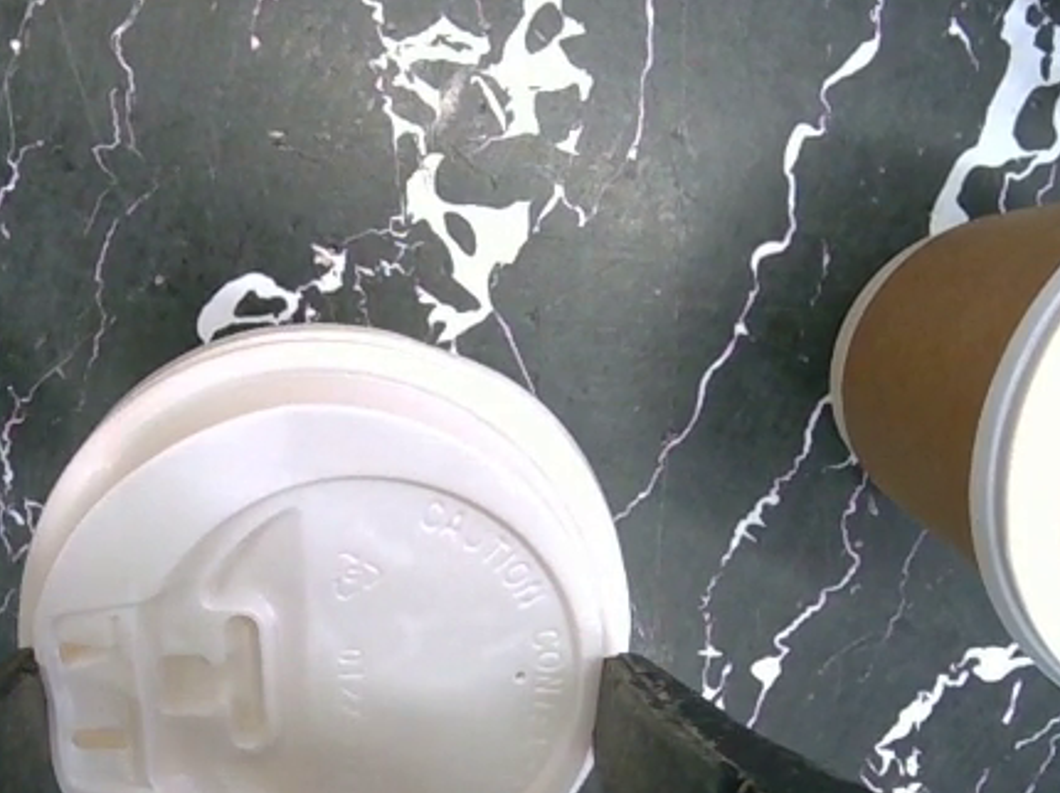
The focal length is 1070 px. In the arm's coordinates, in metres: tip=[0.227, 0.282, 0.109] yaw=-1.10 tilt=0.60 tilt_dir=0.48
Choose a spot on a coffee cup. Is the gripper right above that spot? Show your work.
Coffee cup: at (368, 589)
Spot straight below the gripper: (322, 676)
Offset right in the picture ≈ 0.006 m
Offset up in the picture ≈ 0.015 m
Picture right, in the arm's axes = (cos(yaw), sin(yaw)) = (cos(-1.10), sin(-1.10)) = (0.454, -0.891)
Picture up, in the arm's axes = (-sin(yaw), cos(yaw)) = (0.891, 0.454)
Move = offset right × picture right + offset up × picture up = 0.006 × (0.454, -0.891) + 0.015 × (0.891, 0.454) = (0.016, 0.001) m
New position = tip + move = (0.227, 0.282) + (0.016, 0.001) = (0.243, 0.283) m
Length of the move = √(0.016² + 0.001²) = 0.016 m
Lined up (within 0.02 m)? 0.016 < 0.02, so yes
